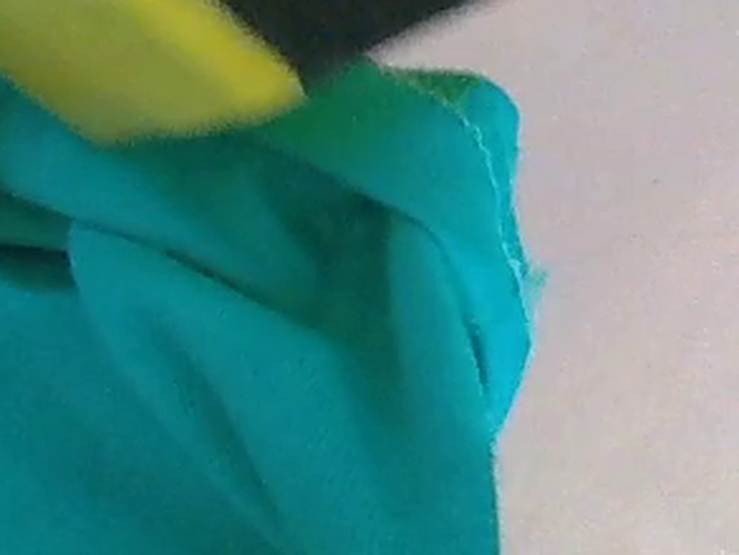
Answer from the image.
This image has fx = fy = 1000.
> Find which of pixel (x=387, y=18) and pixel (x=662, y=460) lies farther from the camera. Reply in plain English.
Seen from the camera, of pixel (x=387, y=18) and pixel (x=662, y=460) the further one is pixel (x=662, y=460).
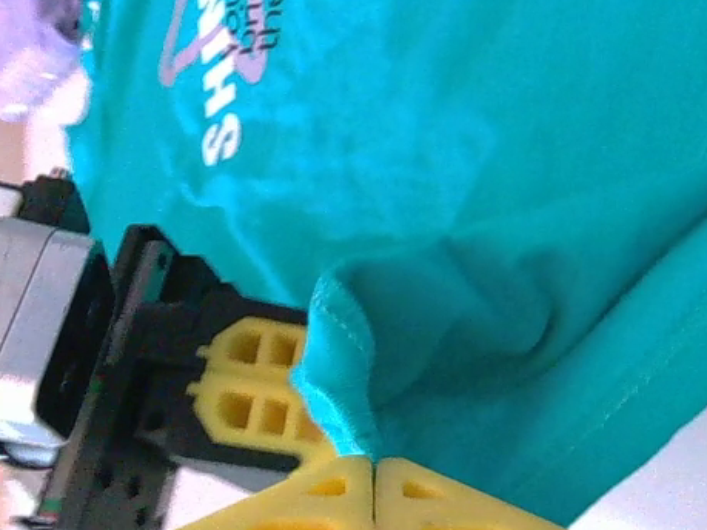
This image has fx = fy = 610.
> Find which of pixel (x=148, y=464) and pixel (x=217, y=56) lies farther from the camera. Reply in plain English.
Seen from the camera, of pixel (x=148, y=464) and pixel (x=217, y=56) the further one is pixel (x=217, y=56).
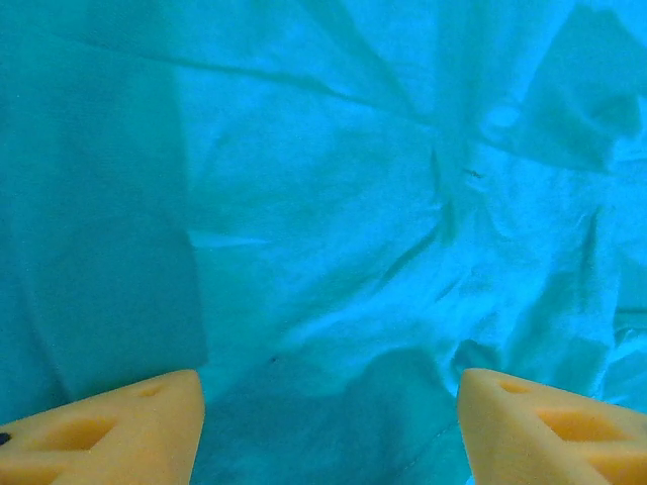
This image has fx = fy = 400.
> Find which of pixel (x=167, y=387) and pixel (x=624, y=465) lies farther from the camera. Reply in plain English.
Seen from the camera, of pixel (x=167, y=387) and pixel (x=624, y=465) the further one is pixel (x=167, y=387).
